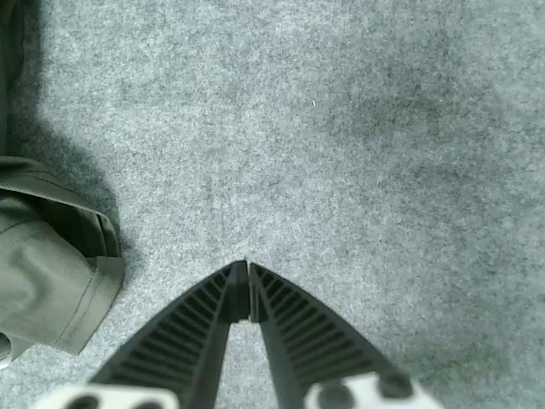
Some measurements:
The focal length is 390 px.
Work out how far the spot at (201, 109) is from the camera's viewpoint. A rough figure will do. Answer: approx. 8 inches
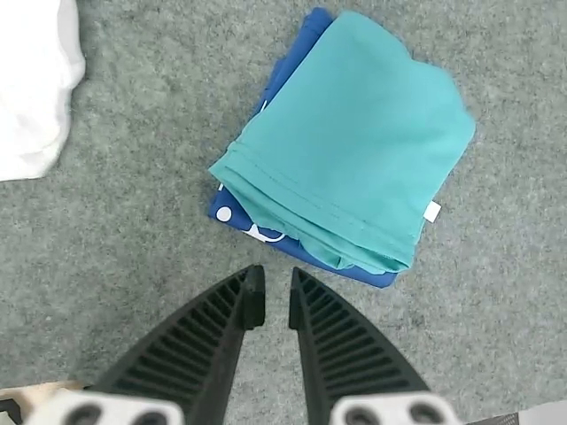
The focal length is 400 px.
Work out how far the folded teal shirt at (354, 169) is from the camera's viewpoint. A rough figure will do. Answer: approx. 11 inches
